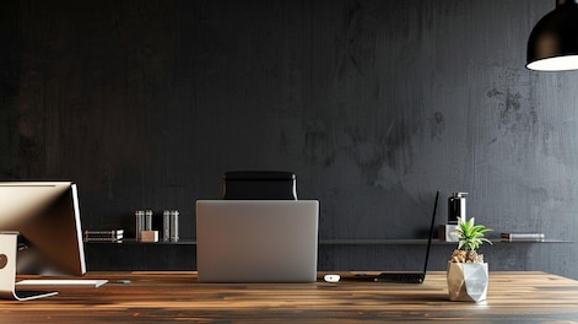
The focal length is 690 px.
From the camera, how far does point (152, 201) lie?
4181 mm

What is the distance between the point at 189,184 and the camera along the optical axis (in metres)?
4.19

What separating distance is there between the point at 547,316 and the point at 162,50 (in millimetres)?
3007

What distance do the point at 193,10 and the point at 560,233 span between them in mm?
2628

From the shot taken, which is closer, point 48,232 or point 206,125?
point 48,232

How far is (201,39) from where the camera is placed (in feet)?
13.9

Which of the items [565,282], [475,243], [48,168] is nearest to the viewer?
[475,243]

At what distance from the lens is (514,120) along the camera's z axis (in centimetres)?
423

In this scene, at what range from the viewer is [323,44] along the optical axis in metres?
4.25

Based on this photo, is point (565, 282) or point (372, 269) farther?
point (372, 269)

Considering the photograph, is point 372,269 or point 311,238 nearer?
point 311,238

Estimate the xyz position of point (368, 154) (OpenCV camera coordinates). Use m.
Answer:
(0.49, -0.05, 4.22)

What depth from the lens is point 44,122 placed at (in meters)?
4.16

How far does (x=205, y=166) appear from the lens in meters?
4.20

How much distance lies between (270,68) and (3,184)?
89.5 inches

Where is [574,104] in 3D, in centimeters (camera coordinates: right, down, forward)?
(174, -35, 424)

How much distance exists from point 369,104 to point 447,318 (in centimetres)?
255

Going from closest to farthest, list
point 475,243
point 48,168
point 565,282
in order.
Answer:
point 475,243 < point 565,282 < point 48,168

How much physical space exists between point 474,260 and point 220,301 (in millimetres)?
795

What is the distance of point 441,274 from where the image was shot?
9.64 ft

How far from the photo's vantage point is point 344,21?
4.26 meters

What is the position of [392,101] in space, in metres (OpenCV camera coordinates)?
(0.63, -0.37, 4.24)

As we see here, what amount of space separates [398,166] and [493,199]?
615mm
